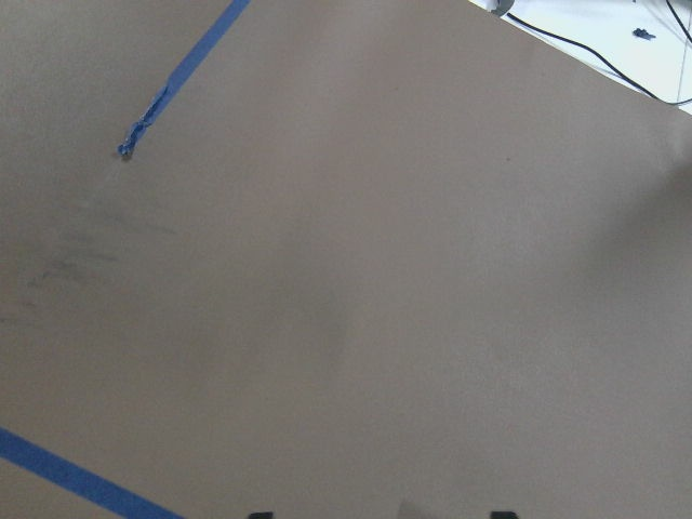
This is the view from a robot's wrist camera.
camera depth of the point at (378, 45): 35.7 cm
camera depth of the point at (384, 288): 28.9 cm
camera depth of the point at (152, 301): 25.6 cm
